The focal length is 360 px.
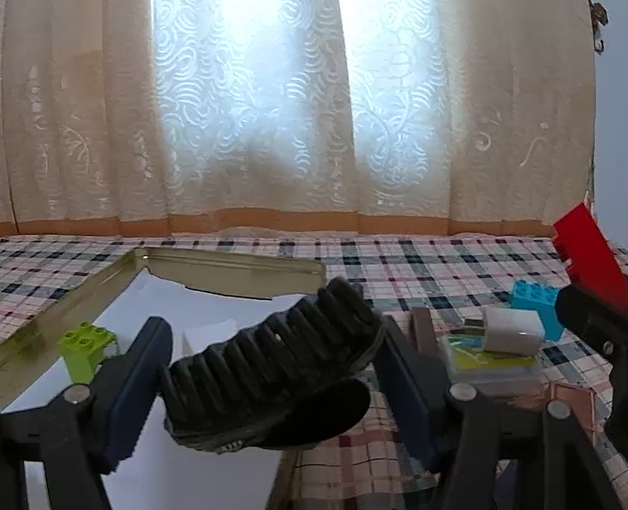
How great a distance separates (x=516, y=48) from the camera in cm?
40.9

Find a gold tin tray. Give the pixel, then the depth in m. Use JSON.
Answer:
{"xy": [222, 266], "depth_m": 0.340}

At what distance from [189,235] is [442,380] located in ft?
1.555

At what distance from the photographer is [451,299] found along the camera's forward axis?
36.4 centimetres

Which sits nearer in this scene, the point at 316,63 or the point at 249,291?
the point at 249,291

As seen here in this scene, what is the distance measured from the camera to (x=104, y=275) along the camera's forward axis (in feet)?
0.927

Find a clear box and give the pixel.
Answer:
(489, 362)

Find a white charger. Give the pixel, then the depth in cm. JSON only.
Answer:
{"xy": [510, 330], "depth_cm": 22.9}

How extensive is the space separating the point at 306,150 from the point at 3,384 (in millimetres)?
437

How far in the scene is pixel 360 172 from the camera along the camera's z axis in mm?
498

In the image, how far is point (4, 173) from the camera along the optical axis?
424 mm

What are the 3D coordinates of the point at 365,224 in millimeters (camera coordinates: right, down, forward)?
(78, -45, 531)

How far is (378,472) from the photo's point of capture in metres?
0.174

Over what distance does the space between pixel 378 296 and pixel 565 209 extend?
0.455 meters

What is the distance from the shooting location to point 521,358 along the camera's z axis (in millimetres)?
226

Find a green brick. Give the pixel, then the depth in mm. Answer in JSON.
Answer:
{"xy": [88, 350], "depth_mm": 191}

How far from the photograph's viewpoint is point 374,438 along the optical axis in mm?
198

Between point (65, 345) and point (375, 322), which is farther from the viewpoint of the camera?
point (65, 345)

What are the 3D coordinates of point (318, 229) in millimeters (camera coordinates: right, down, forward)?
(7, -38, 526)

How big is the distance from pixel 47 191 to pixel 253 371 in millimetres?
567

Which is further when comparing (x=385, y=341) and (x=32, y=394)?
(x=32, y=394)
